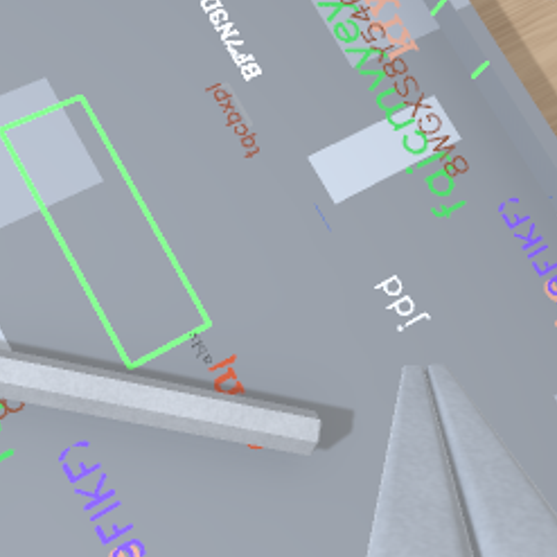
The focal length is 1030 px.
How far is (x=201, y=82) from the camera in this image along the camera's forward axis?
0.710 ft

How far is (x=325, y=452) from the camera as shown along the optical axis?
8.01 inches

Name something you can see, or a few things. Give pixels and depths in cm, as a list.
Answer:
- tray (138, 174): 20.7 cm

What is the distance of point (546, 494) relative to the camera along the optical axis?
0.215m

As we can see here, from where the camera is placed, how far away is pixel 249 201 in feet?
0.697
